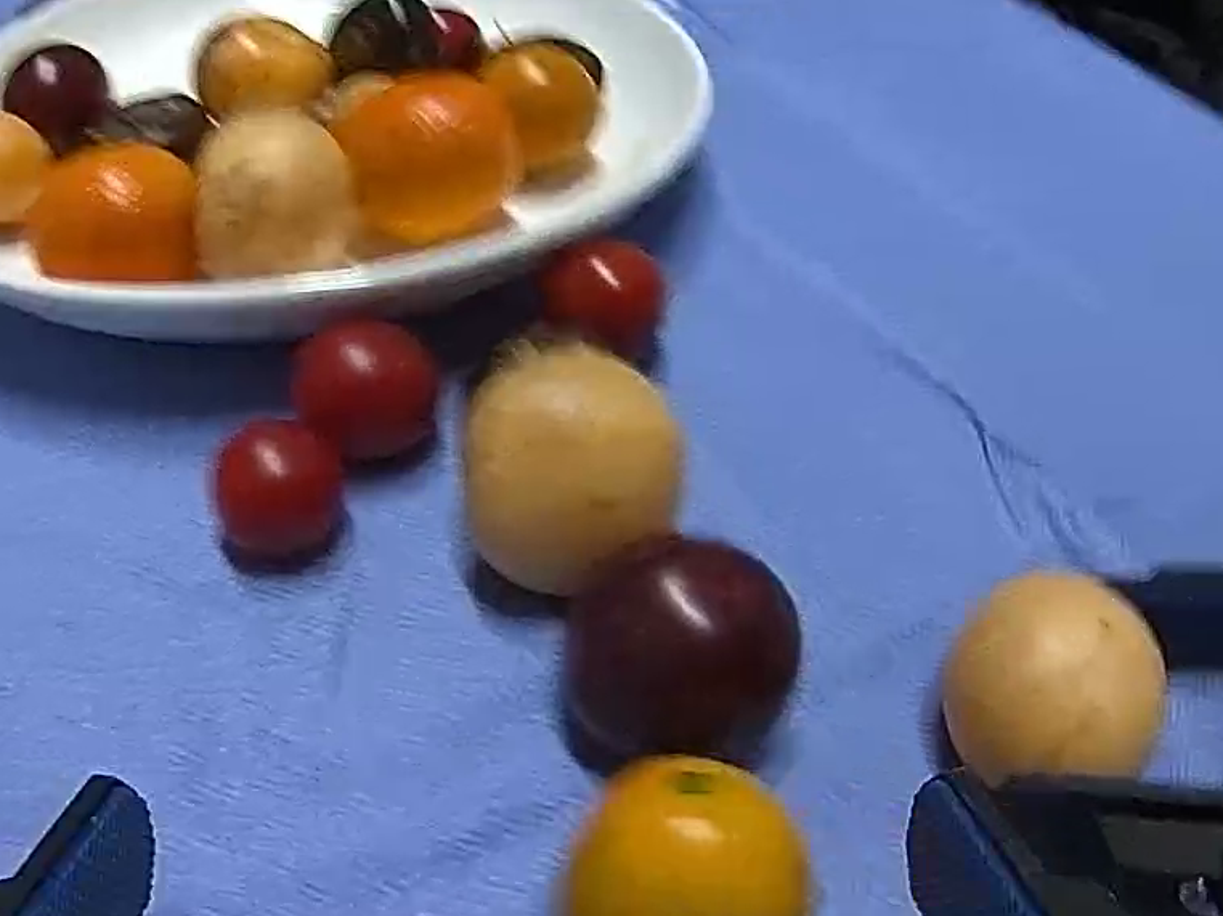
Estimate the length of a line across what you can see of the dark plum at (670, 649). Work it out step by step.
Real size ≈ 3.8 cm
Opposite edges: (564, 657), (801, 640)
Apparent size = √((801 − 564)² + (657 − 640)²) = 238 px
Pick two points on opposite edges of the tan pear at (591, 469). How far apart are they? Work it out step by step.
Real size ≈ 3.9 cm
Opposite edges: (463, 469), (684, 469)
Apparent size = 684 − 463 = 221 px
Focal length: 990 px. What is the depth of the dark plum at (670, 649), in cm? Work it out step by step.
Depth = focal length × real size / apparent size = 990 × 3.8 / 238 = 15.8 cm
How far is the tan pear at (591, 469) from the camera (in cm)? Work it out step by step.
Depth = focal length × real size / apparent size = 990 × 3.9 / 221 = 17.5 cm
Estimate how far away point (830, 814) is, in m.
0.160
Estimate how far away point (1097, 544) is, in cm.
20.1
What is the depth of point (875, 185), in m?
0.303
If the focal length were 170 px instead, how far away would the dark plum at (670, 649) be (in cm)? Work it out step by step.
Depth = focal length × real size / apparent size = 170 × 3.8 / 238 = 2.7 cm
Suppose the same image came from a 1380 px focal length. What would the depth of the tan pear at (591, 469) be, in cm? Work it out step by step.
Depth = focal length × real size / apparent size = 1380 × 3.9 / 221 = 24.4 cm
